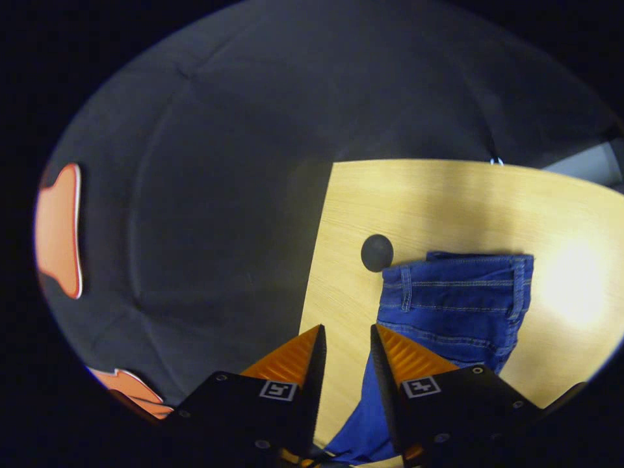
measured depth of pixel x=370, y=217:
29.1 cm
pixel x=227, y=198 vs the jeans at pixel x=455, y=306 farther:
Pixel x=227, y=198
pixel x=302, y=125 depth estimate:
31.9 cm
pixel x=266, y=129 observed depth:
30.6 cm
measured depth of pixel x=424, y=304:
19.3 cm
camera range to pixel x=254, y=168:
32.1 cm
